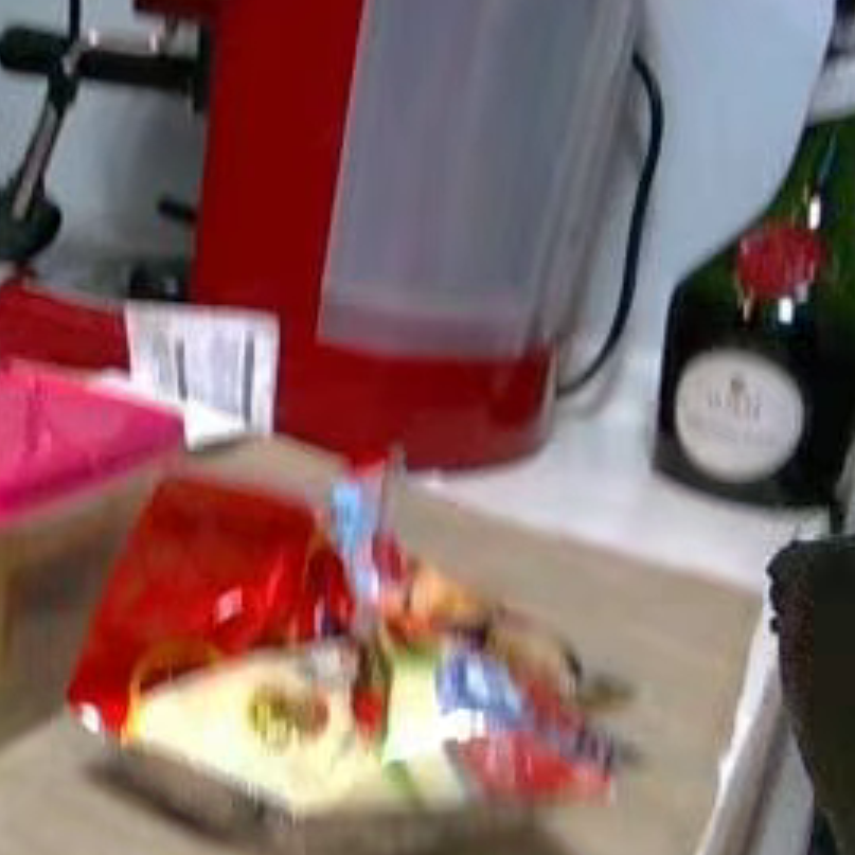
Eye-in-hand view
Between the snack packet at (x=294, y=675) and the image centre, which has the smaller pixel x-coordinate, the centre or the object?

the object

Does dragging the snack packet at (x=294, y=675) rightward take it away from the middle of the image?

no

